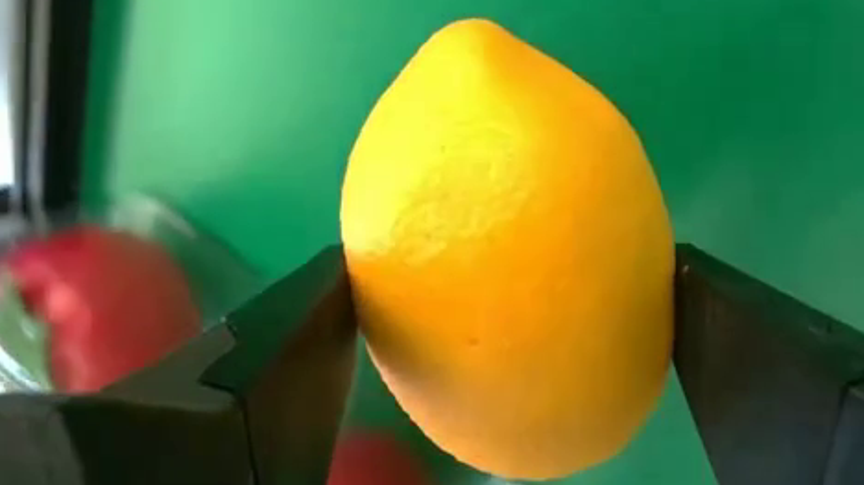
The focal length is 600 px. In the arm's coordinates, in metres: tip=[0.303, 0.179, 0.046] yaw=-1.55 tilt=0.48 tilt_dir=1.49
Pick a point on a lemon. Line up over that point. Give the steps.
Lemon: at (508, 246)
Going straight down, the gripper lands at: (513, 277)
Gap right in the picture: about 0.008 m
Gap up in the picture: about 0.016 m
Picture right, in the arm's axes = (cos(yaw), sin(yaw)) = (cos(-1.55), sin(-1.55)) = (0.021, -1.000)
Picture up, in the arm's axes = (-sin(yaw), cos(yaw)) = (1.000, 0.021)
Move = gap right * picture right + gap up * picture up = 0.008 * (0.021, -1.000) + 0.016 * (1.000, 0.021) = (0.016, -0.008) m
Target = tip + move = (0.303, 0.179) + (0.016, -0.008) = (0.319, 0.171) m
Length of the move = sqrt(0.016^2 + (-0.008)^2) = 0.018 m
Lined up before moving (within 0.02 m)? 0.018 < 0.02, so yes
